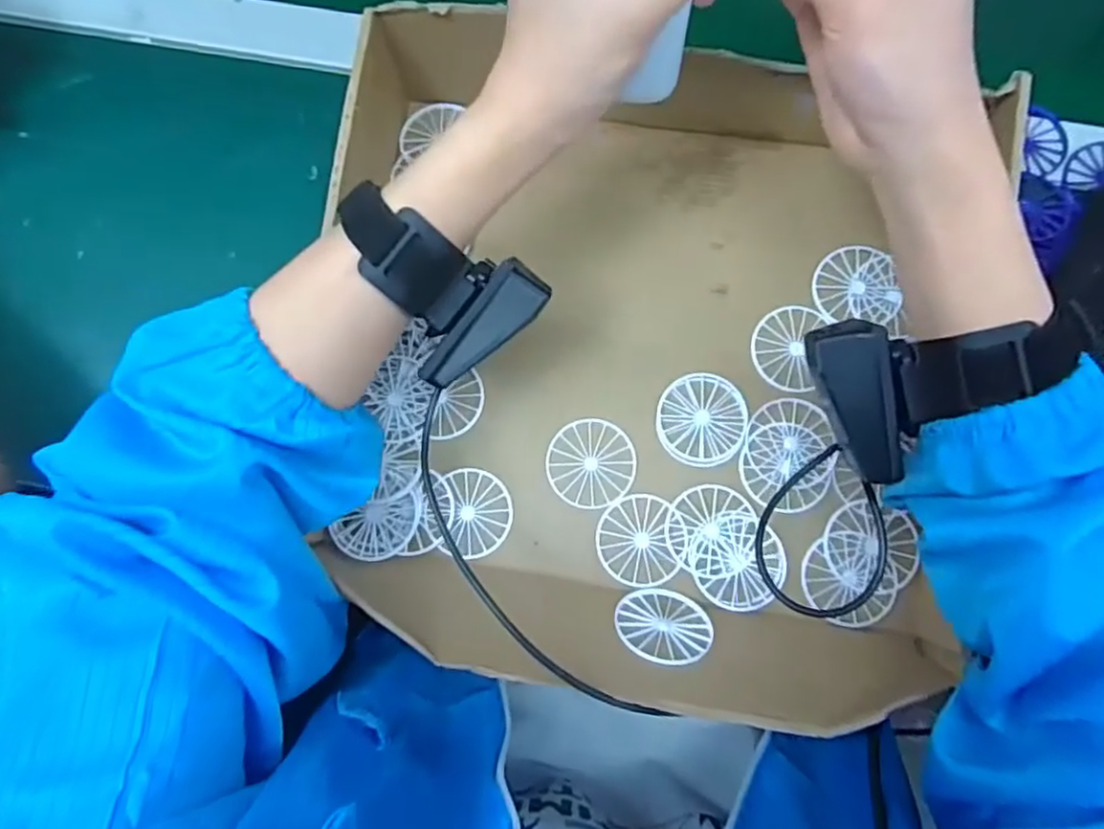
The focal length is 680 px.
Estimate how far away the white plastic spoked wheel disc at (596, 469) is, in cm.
39.2
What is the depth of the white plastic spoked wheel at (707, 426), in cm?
38.8
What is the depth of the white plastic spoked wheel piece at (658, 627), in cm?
35.6
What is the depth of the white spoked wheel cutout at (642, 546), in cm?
38.1
